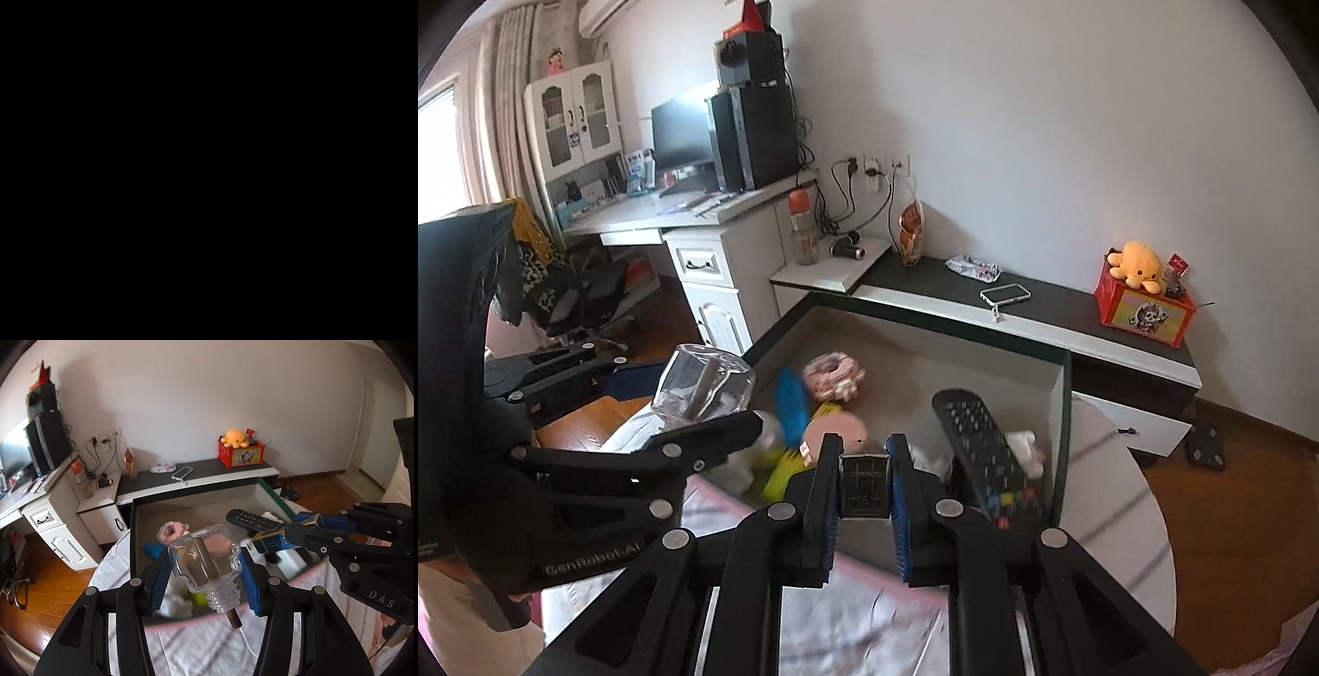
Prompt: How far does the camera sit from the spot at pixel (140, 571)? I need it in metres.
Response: 0.207

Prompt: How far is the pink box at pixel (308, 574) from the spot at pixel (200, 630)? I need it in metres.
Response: 0.174

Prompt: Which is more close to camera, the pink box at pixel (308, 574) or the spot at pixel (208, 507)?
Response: pink box at pixel (308, 574)

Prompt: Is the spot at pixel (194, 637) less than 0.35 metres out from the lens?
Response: yes

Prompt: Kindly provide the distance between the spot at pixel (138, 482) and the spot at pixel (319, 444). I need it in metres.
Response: 2.087

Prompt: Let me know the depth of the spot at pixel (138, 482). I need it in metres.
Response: 1.018

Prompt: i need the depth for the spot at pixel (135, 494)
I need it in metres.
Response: 0.922

